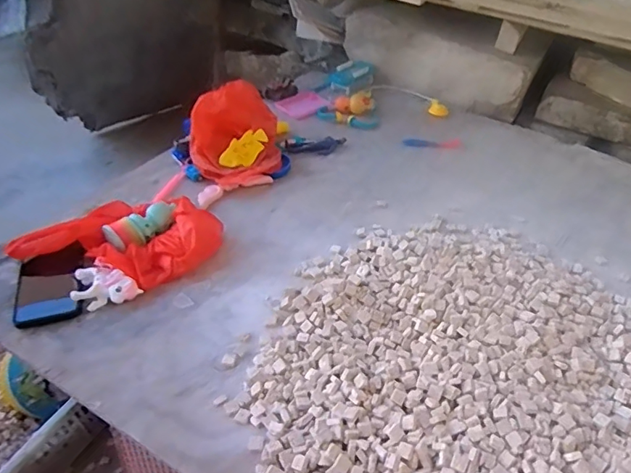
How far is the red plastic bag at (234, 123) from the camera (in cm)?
92.4
